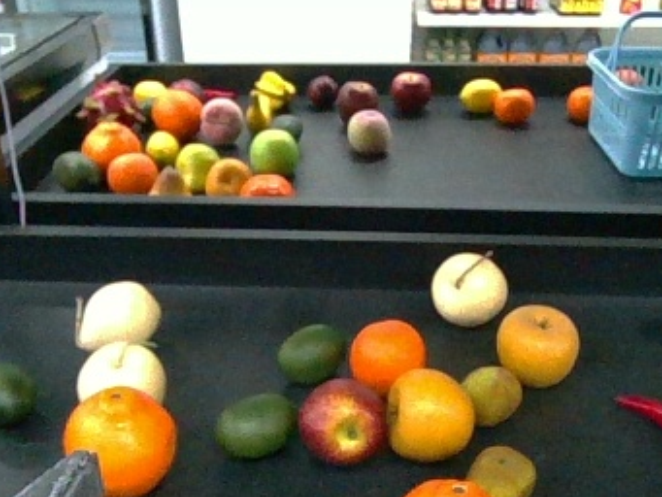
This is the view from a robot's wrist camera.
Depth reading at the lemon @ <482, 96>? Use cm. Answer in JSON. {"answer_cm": 160.2}
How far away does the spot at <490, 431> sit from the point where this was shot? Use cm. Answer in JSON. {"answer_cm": 73.5}
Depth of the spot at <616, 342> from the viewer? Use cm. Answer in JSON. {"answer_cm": 86.9}
